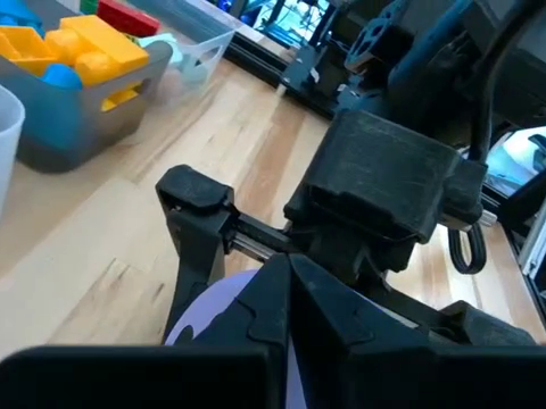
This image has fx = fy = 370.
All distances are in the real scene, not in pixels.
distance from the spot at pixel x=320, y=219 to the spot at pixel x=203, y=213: 4.8 cm
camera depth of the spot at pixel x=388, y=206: 13.2 cm
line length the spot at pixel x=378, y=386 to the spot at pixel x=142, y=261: 20.9 cm
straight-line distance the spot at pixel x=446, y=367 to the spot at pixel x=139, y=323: 20.2 cm
